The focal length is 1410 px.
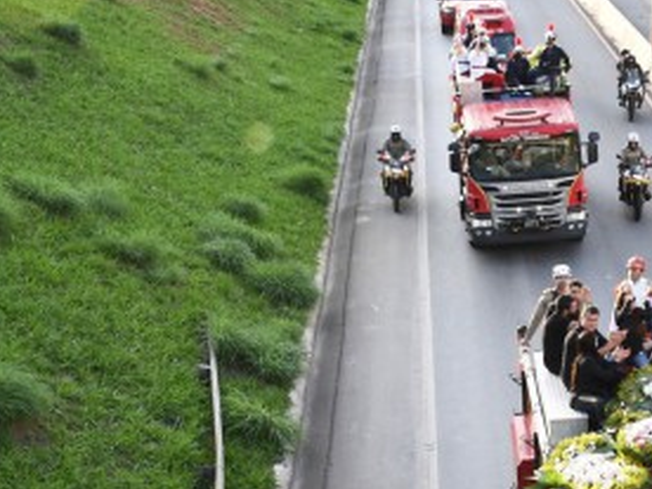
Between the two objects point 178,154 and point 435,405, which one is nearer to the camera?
point 435,405

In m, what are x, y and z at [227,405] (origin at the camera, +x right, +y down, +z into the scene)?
(-1.15, 1.91, 16.85)

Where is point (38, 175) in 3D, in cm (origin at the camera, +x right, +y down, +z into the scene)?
(-427, -100, 2187)

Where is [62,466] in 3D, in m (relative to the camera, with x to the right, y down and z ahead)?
(-2.61, 2.22, 14.30)

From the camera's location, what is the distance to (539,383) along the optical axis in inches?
543

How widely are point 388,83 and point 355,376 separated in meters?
23.5

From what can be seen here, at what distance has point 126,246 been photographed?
2039cm

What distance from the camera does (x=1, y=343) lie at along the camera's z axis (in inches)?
638

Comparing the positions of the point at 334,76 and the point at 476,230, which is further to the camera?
the point at 334,76

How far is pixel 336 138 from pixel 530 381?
19660mm

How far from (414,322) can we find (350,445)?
185 inches

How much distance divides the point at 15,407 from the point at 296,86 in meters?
23.4

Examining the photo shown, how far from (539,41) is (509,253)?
2473 centimetres

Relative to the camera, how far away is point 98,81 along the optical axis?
94.1 ft

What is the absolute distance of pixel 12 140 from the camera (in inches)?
924

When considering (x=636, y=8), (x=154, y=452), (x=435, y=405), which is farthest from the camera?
(x=636, y=8)

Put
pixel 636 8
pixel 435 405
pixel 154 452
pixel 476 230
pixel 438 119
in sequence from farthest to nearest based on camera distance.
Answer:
1. pixel 636 8
2. pixel 438 119
3. pixel 476 230
4. pixel 435 405
5. pixel 154 452

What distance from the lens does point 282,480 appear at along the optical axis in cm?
1616

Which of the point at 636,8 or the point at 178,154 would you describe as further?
the point at 636,8

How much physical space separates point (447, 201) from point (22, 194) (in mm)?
10536

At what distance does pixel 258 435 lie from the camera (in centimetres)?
1669

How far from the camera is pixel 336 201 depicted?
2929 cm

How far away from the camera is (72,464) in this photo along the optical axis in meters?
14.4
